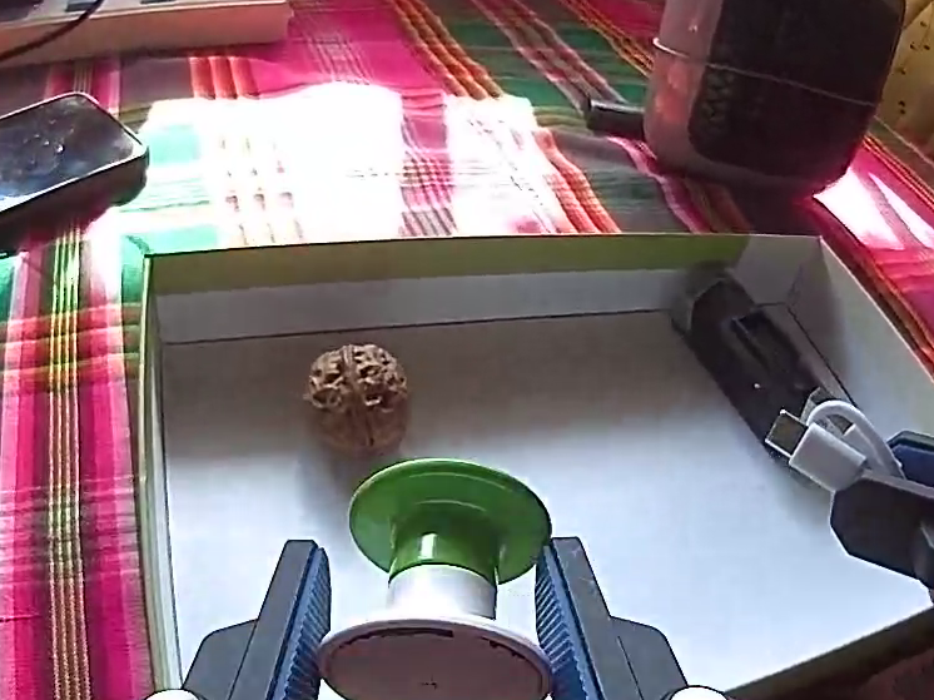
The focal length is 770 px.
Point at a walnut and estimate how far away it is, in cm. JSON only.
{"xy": [358, 393], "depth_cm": 19.7}
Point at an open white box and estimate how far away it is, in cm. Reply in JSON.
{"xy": [680, 516], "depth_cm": 21.1}
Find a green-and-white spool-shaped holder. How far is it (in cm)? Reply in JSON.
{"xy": [446, 580], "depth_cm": 10.7}
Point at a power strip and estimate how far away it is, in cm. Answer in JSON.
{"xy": [66, 14], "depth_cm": 33.7}
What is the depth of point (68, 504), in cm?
18.5
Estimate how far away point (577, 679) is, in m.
0.086
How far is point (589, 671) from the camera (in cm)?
8.6
